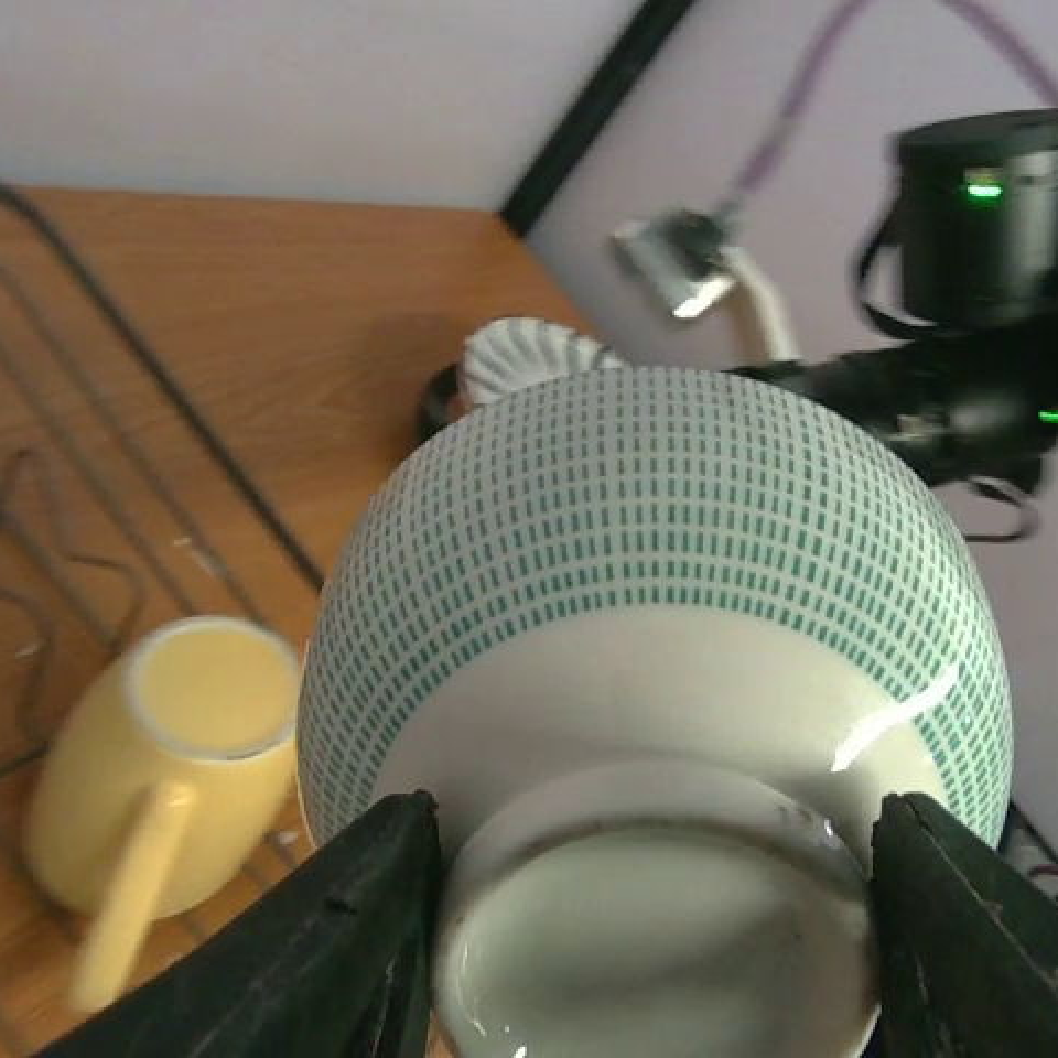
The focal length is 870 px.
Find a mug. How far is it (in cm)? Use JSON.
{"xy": [168, 770], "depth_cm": 26.5}
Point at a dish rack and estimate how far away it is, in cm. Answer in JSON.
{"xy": [100, 505], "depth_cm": 42.2}
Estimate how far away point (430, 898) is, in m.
0.091
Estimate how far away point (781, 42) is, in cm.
75.2
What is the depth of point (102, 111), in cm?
51.4
